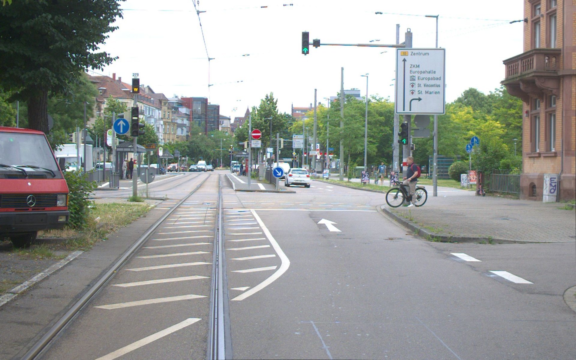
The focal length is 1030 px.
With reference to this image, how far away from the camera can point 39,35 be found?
1790 centimetres

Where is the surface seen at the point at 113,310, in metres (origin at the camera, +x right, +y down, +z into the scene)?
(-1.76, 1.36, 10.44)

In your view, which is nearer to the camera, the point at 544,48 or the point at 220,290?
the point at 220,290

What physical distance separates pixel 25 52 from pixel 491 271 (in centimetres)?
864

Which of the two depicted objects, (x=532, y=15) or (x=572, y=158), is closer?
(x=572, y=158)

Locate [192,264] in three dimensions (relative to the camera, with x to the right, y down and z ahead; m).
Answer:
(-1.38, 1.29, 15.15)

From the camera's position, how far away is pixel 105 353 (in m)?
8.20

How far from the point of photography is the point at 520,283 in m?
13.5

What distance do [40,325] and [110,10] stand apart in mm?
9792

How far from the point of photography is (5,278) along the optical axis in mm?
12775

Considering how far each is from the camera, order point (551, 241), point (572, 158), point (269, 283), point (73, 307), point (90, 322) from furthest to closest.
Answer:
point (572, 158), point (551, 241), point (269, 283), point (73, 307), point (90, 322)

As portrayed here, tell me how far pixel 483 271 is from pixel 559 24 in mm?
26145

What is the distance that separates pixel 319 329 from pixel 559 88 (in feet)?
97.7

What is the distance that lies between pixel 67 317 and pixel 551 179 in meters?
31.6

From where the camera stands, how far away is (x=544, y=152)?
40104 mm

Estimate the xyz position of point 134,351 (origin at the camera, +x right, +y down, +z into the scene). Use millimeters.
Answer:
(-1214, 1396, 8255)

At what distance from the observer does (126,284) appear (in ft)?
41.4

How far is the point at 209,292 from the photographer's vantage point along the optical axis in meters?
12.0

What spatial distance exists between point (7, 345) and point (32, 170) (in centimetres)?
784

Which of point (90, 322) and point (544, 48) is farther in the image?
point (544, 48)

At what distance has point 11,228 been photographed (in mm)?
15461

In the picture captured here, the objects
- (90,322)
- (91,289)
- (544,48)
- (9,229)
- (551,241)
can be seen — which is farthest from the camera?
(544,48)

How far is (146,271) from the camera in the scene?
14.2 metres
